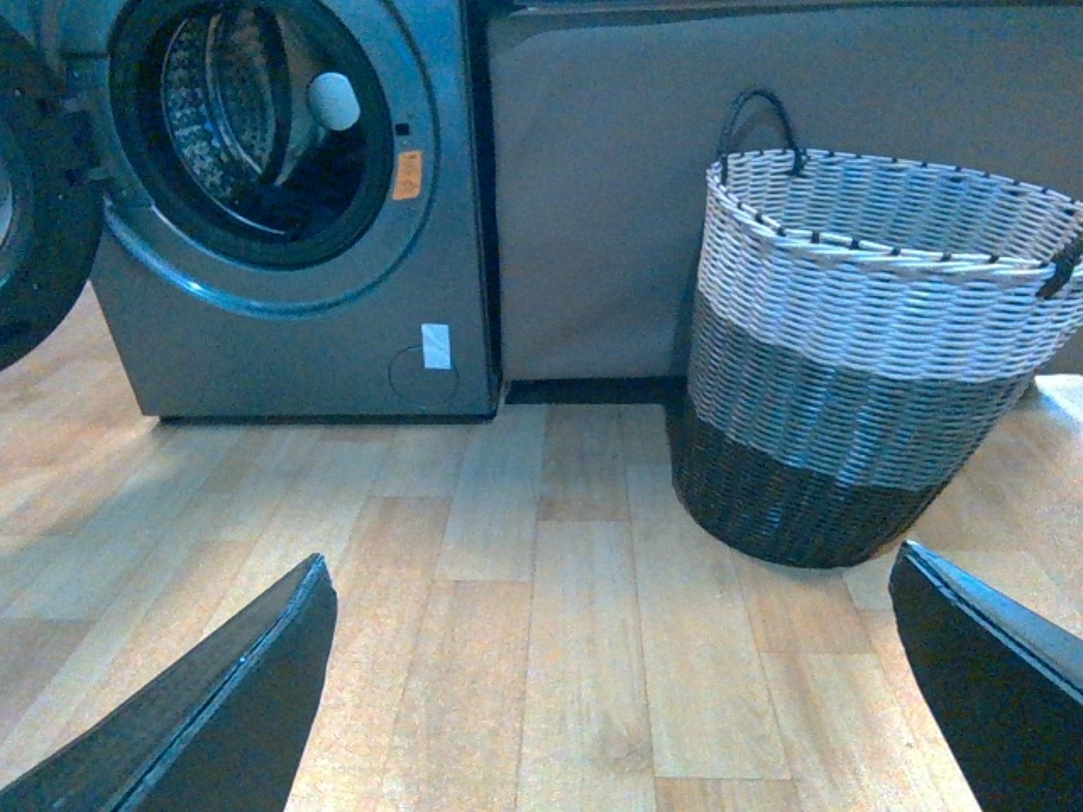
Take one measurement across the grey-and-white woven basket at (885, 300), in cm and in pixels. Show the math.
True span ≈ 55.4 cm
Edge pixels: (785, 563), (924, 163)
Apparent span = sqrt((924 - 785)^2 + (563 - 163)^2) = 423 px
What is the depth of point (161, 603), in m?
0.81
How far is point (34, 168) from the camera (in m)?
0.81
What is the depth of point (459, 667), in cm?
73.2
